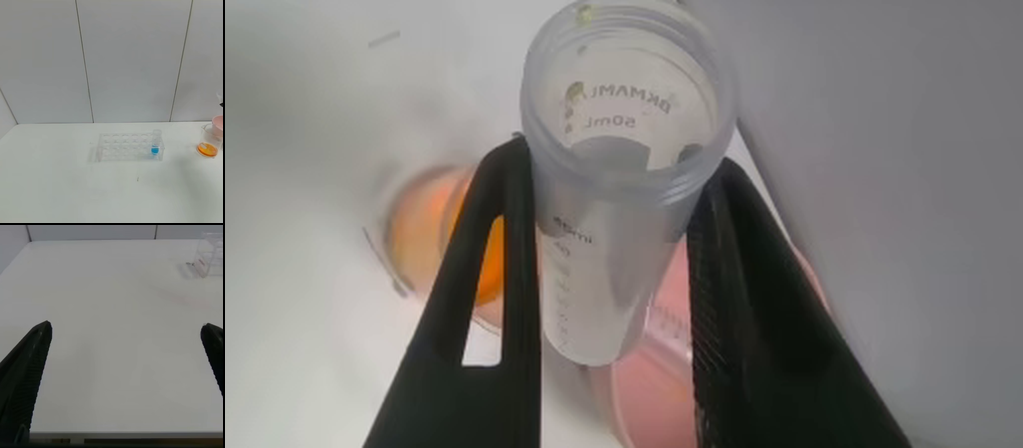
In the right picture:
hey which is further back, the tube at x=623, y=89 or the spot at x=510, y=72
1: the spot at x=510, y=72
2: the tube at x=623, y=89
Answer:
1: the spot at x=510, y=72
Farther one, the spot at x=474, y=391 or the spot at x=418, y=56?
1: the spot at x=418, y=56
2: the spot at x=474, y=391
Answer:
1: the spot at x=418, y=56
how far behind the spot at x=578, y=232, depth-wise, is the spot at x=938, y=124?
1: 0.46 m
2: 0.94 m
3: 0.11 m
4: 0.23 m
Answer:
4: 0.23 m
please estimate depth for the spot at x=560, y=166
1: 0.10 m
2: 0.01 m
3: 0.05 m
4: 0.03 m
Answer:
1: 0.10 m
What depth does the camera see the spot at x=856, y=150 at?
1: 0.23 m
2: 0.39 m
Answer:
2: 0.39 m
